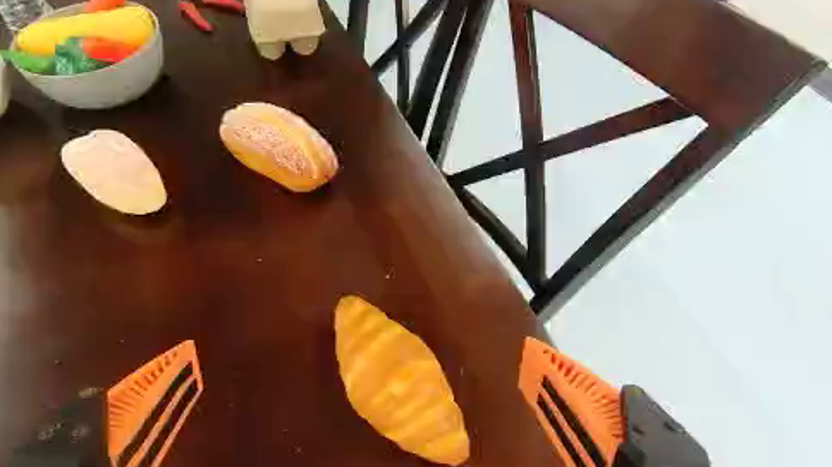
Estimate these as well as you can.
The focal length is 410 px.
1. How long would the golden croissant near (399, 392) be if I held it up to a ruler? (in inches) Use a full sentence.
From one end to the other, the golden croissant near (399, 392) is roughly 5.2in.
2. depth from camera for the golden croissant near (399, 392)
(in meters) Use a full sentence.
The distance between the lens and the golden croissant near (399, 392) is 0.274m.
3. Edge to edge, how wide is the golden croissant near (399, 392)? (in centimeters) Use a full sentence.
Edge to edge, the golden croissant near (399, 392) spans 6.6cm.
